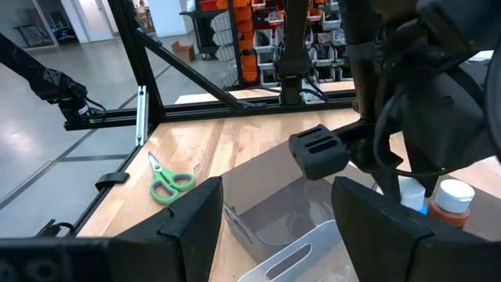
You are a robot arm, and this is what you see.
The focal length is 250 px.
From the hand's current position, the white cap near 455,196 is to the right.
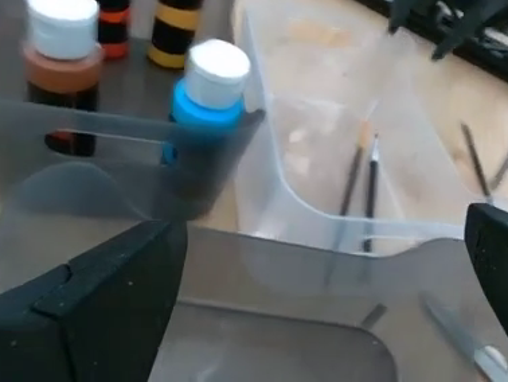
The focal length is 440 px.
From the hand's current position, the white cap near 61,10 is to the left.
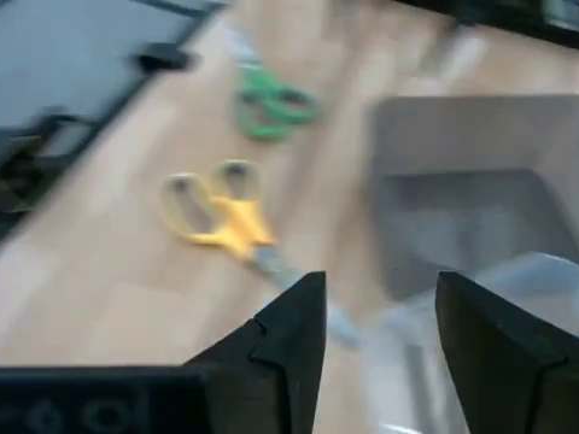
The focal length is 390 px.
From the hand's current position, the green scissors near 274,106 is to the left.
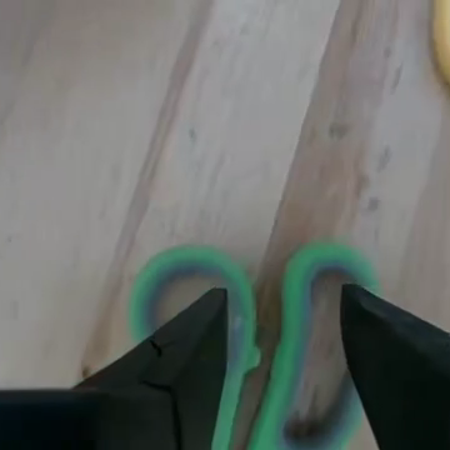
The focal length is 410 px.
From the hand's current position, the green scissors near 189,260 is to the left.
